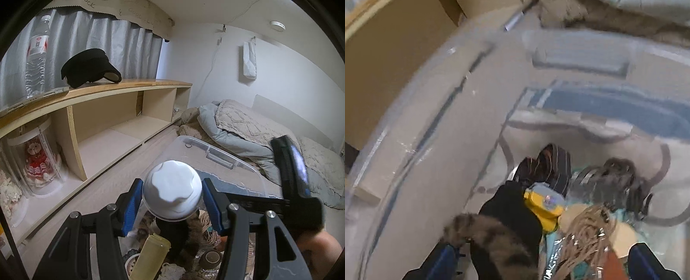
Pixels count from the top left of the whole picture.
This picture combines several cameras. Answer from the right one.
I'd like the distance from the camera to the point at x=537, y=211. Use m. Roughly 0.245 m.
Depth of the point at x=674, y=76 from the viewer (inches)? 15.0 in.
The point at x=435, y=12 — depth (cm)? Close to 72.2 cm.
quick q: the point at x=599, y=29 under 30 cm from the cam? no
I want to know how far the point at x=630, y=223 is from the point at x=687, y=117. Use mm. I get 215 mm.
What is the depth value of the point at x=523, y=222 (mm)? I'd estimate 205 mm.
